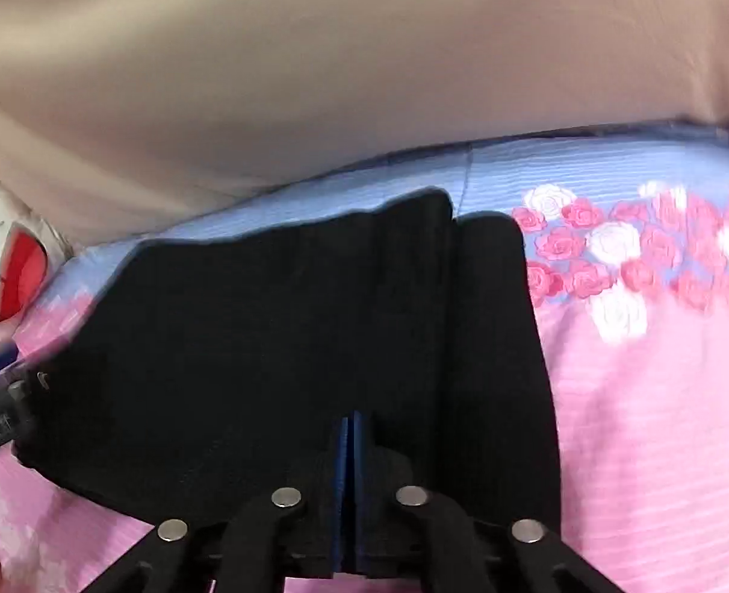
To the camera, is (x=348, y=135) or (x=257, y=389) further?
(x=348, y=135)

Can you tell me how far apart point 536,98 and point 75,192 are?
20.60 inches

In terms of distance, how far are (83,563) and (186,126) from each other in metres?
0.326

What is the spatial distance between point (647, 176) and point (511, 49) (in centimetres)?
13.9

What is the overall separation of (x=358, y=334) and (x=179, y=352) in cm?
9.9

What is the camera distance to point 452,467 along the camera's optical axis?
10.8 cm

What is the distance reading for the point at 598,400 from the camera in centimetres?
13.0

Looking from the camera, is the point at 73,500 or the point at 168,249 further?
the point at 168,249

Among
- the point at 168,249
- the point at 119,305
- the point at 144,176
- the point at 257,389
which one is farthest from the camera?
the point at 144,176

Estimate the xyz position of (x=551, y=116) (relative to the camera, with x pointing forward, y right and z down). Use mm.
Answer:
(234, 141, -140)

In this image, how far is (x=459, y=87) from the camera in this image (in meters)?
0.216

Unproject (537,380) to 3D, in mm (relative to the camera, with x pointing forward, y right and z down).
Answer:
(122, 63, 29)

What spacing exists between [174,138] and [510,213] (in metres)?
0.278

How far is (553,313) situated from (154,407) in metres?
0.207

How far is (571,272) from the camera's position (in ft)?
0.605

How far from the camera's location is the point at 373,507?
73mm

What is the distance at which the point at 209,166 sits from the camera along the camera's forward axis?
0.315m

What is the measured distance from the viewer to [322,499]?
0.076m

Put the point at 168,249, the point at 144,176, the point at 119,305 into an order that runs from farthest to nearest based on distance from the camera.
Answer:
the point at 144,176
the point at 168,249
the point at 119,305

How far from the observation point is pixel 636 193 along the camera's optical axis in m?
0.205

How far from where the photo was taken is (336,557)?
6.2 centimetres

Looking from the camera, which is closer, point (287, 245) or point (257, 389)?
point (257, 389)

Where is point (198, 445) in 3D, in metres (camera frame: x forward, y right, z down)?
(0.141, -0.072, 0.064)
